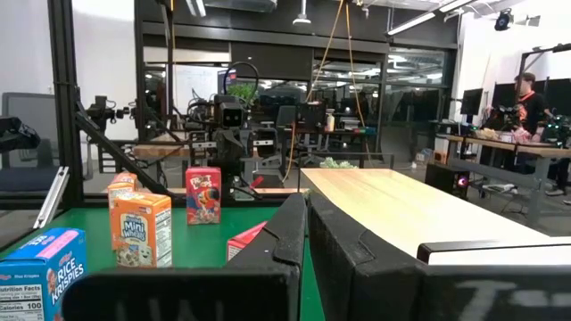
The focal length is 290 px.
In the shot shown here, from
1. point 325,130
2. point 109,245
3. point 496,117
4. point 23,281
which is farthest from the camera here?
point 325,130

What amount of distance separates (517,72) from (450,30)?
4.329ft

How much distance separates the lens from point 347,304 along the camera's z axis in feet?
0.217

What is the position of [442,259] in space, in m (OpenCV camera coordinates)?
(0.124, 0.079, 0.226)

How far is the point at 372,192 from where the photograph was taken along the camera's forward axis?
41.5 cm

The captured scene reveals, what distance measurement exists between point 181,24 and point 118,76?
268.3 cm

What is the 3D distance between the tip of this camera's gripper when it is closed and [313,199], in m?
0.012

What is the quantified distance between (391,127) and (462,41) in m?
1.744

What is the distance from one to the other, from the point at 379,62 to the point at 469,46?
1.375 m

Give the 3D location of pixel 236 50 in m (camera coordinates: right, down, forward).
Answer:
(-0.749, -1.726, 4.579)

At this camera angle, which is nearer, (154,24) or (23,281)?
(23,281)

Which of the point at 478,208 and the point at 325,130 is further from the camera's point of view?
the point at 325,130

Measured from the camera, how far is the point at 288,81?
4666 millimetres

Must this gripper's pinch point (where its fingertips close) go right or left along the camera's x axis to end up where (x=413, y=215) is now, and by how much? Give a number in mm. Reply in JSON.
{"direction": "right", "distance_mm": 137}

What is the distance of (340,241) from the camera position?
0.231 ft

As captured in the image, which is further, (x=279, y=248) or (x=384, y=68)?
(x=384, y=68)

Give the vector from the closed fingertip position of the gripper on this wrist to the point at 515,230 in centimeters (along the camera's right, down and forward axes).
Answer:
(22.4, 5.3, 18.3)

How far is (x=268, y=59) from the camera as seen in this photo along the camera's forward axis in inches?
181.29

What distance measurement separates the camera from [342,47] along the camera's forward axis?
15.320ft

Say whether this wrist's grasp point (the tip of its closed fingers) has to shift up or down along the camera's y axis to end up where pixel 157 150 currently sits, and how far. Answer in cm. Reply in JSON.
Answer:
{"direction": "up", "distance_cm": 8.1}

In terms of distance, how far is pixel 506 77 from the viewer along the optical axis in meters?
3.989

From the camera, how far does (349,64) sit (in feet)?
15.483

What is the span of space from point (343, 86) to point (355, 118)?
55.8cm

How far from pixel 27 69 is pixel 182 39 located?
246.9 cm

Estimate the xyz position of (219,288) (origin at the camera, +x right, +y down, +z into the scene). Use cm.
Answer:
(-0.8, 1.5, 3.5)

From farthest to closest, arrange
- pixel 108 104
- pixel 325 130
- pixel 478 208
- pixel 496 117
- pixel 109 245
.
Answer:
pixel 325 130 > pixel 496 117 > pixel 108 104 > pixel 109 245 > pixel 478 208

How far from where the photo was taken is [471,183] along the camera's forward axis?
3.484 m
